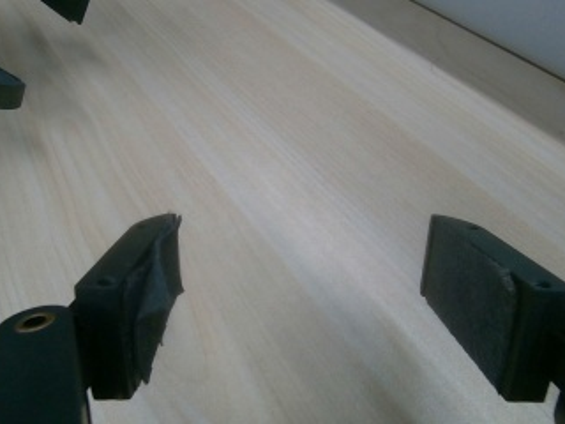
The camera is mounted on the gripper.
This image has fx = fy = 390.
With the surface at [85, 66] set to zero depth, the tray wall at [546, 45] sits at -5.0 centimetres.
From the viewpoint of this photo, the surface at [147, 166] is 17.9 centimetres away.
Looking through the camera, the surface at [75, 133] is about 19.5 centimetres away.
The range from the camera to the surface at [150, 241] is 8.2 centimetres.
